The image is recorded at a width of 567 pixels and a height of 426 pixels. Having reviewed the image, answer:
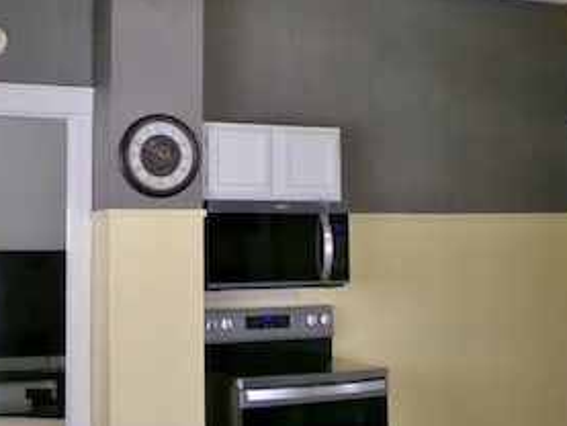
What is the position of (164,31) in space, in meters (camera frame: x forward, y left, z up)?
(4.09, 0.55, 0.85)

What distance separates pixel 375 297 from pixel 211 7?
1.80m

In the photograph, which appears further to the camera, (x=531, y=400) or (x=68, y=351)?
(x=531, y=400)

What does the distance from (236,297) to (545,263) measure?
2.03 metres

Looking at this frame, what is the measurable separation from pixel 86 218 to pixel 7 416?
13.6 ft

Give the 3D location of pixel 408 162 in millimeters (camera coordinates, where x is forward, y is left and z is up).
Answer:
(5082, -712, 290)

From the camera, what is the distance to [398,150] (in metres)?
5.06

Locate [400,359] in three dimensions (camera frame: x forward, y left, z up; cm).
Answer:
(497, -64, -80)

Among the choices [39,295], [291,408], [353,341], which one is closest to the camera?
[291,408]

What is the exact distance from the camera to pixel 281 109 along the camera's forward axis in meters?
4.73

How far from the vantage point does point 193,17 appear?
415 cm

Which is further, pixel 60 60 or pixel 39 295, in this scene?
pixel 39 295

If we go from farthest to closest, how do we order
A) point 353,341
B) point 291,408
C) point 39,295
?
point 39,295 > point 353,341 > point 291,408

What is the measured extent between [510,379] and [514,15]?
2193 mm

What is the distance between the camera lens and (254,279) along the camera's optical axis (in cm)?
435

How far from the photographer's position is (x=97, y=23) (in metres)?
4.22

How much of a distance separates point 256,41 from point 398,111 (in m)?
0.95

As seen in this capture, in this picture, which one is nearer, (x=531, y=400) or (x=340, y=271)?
(x=340, y=271)

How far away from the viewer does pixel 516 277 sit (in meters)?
5.33

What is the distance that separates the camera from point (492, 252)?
207 inches

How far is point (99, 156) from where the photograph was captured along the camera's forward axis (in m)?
4.15

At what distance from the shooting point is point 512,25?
5433 millimetres

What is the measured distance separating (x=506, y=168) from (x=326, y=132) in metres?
1.41
